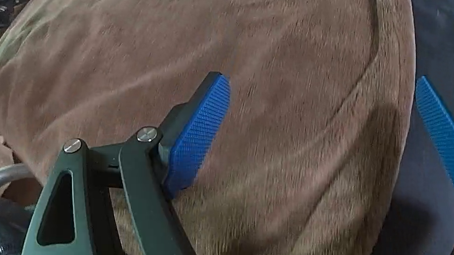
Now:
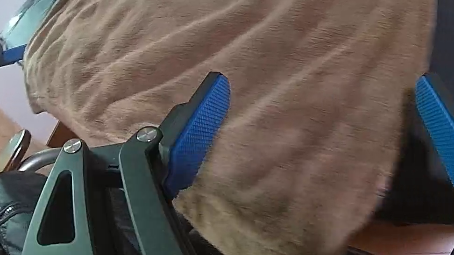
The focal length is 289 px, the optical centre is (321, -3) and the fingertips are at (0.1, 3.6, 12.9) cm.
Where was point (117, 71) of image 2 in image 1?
[72, 122]
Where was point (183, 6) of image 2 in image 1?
[138, 46]
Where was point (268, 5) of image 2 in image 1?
[230, 58]
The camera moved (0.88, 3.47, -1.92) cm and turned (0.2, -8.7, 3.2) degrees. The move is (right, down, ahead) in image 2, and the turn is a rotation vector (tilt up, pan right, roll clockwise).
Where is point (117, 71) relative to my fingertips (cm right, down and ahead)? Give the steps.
Same point in image 1: (72, 122)
Lens distortion: too large to triangulate
Depth ≈ 15.0 cm
Right of the camera ≈ -13.3 cm
Down from the camera ≈ 4.8 cm
Offset = (right, down, depth) - fingertips = (-13.3, 4.8, 15.0) - (0.1, 3.6, 12.9) = (-13.4, 1.2, 2.1) cm
Between the fingers? no
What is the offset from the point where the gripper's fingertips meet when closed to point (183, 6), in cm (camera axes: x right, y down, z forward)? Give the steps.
Same point in image 1: (138, 46)
Lens distortion: too large to triangulate
Depth ≈ 20.9 cm
Right of the camera ≈ -10.9 cm
Down from the camera ≈ 0.7 cm
Offset = (right, down, depth) - fingertips = (-10.9, 0.7, 20.9) - (0.1, 3.6, 12.9) = (-11.0, -2.9, 8.0) cm
Between the fingers? no
